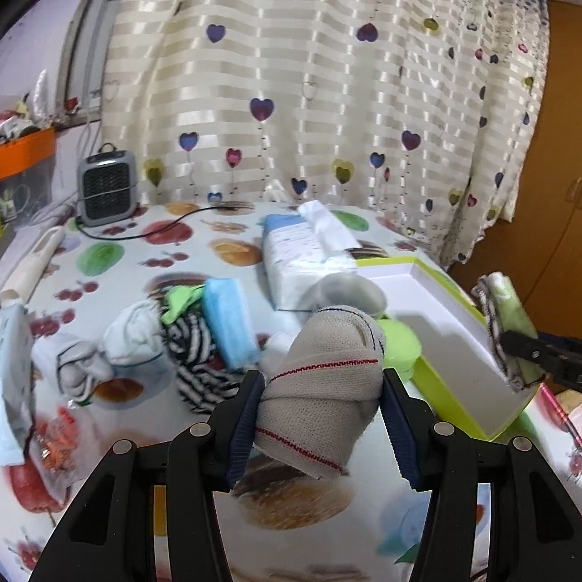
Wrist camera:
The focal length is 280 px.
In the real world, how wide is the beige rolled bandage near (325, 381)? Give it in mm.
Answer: About 43 mm, judging by the image.
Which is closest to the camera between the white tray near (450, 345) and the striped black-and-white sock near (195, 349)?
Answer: Closer: the striped black-and-white sock
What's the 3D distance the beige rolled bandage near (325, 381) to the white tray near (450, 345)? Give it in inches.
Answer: Around 11.2 in, point to point.
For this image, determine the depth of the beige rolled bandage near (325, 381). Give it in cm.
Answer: I'd say 9.7 cm.
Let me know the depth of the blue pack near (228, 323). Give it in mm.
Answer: Somewhere near 230 mm.
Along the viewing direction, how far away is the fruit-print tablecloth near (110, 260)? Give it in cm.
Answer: Roughly 31.4 cm from the viewpoint.
